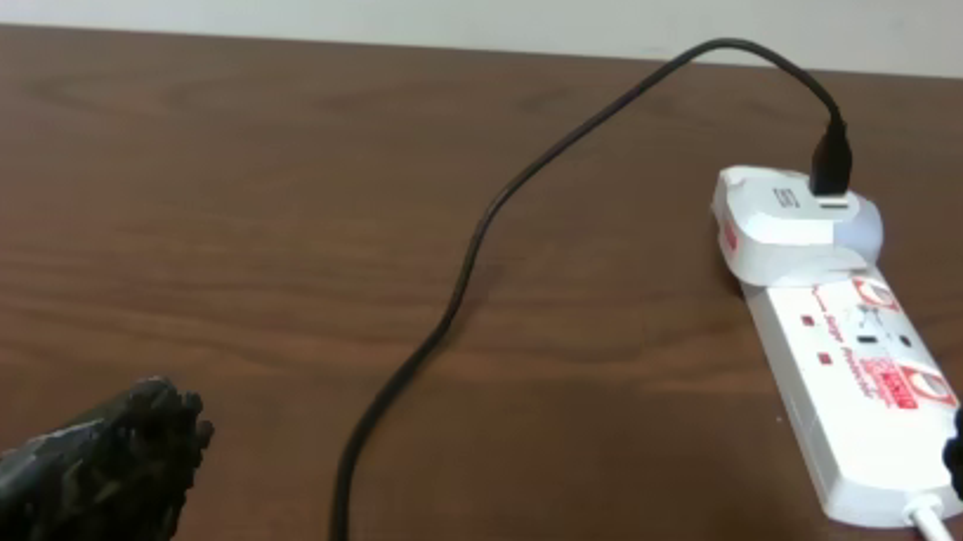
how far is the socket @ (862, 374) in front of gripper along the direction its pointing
6.6 inches
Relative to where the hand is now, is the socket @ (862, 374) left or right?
right
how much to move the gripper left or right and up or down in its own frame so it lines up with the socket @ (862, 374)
4.7 inches right; 5.0 inches down
